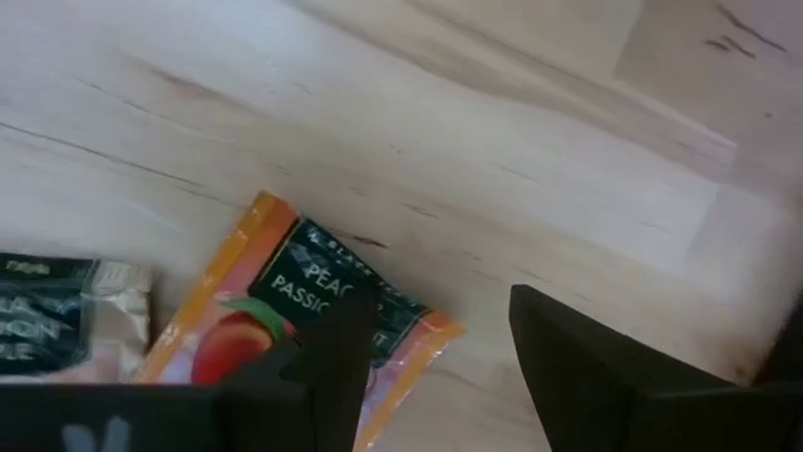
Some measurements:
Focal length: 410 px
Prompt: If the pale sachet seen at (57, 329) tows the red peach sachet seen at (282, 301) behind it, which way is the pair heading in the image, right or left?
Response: left

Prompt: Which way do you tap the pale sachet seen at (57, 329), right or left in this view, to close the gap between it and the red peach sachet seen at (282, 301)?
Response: right

